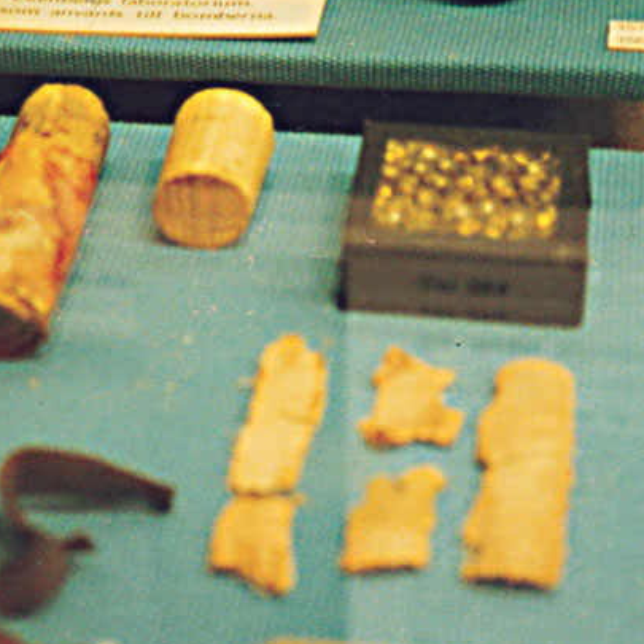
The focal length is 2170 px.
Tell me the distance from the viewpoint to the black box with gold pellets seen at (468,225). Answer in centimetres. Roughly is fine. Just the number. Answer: 65
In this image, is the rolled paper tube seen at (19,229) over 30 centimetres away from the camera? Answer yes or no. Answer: Yes
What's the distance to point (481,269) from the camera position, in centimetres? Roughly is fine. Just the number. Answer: 64
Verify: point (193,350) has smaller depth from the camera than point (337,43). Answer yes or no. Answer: Yes
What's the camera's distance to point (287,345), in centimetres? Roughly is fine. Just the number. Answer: 64
